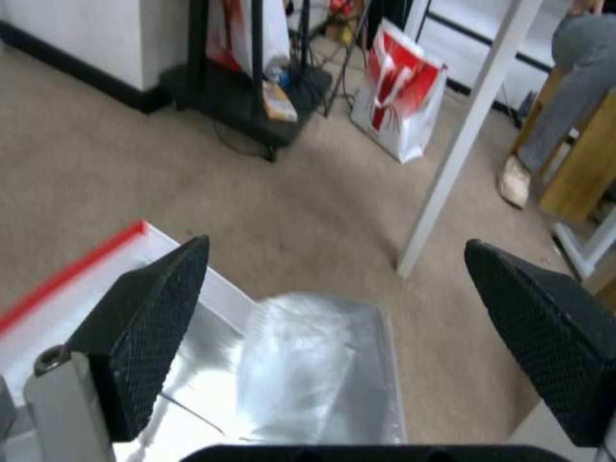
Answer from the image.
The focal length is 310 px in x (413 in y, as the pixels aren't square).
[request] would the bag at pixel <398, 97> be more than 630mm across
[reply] no
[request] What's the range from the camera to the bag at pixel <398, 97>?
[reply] ~1140mm
